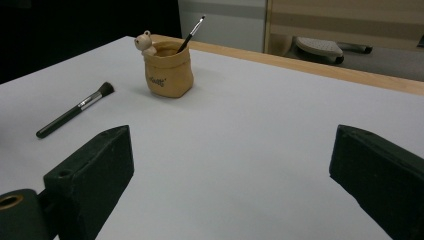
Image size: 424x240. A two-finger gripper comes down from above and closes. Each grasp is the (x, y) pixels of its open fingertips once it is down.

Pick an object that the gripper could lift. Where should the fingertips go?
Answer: [[83, 98], [104, 103]]

